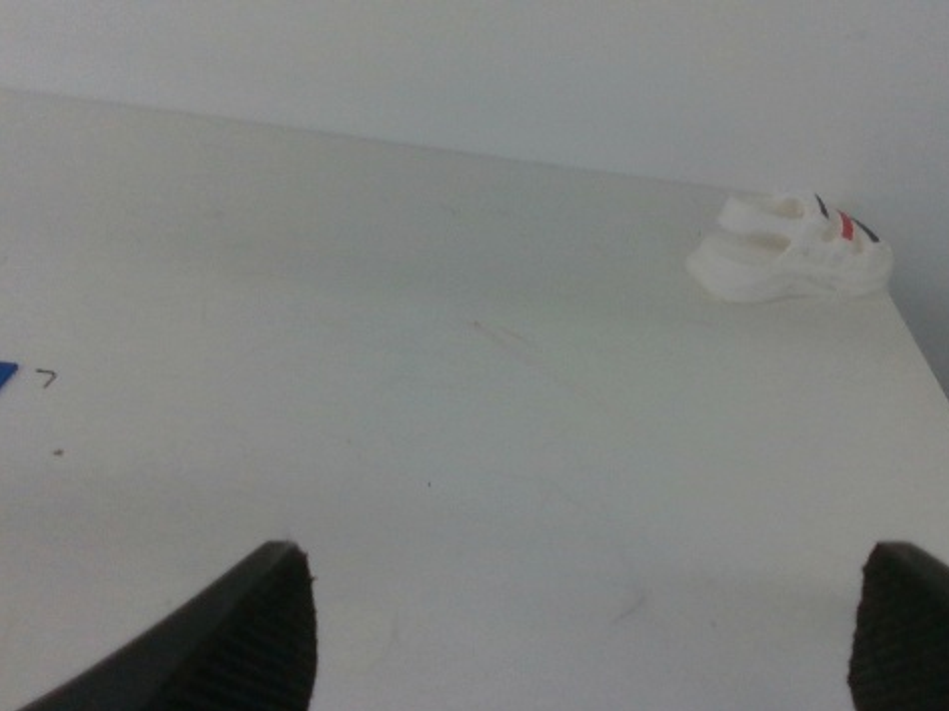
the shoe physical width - 6 cm.
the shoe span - 11 cm.
